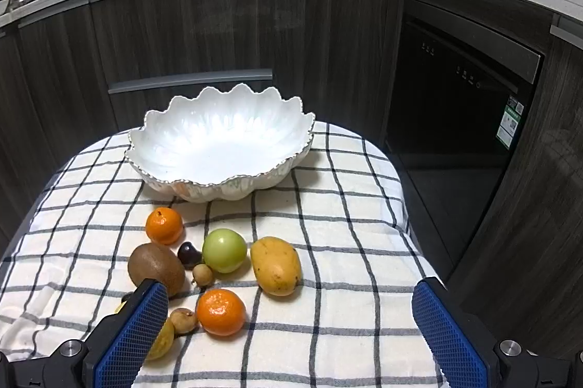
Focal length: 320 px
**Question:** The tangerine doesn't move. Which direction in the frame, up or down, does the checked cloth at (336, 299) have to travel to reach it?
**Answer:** up

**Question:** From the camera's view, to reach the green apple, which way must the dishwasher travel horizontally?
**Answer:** left

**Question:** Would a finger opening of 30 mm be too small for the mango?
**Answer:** yes

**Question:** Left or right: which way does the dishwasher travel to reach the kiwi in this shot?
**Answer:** left

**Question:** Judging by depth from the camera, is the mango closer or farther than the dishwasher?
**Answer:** closer

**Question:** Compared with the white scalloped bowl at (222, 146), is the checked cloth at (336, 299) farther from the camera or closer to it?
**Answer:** closer

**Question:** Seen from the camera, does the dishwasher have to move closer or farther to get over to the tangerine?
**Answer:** closer

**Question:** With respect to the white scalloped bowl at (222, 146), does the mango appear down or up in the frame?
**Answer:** down

